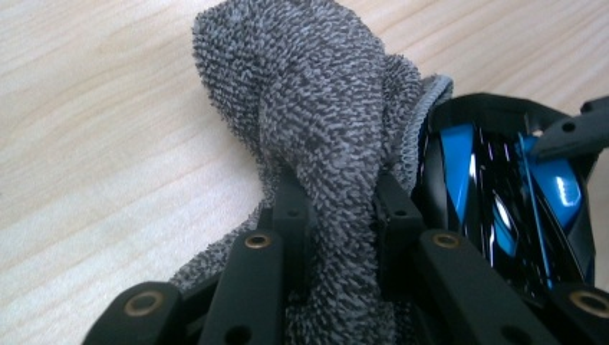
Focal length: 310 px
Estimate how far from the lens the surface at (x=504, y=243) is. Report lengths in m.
0.099 m

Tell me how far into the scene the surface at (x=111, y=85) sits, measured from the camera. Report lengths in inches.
4.8 in

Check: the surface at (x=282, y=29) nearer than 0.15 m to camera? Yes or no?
yes

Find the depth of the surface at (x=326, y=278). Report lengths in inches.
2.9 in

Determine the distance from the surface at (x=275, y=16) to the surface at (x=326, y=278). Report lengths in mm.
69 mm

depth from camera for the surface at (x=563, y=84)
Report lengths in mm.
161 mm

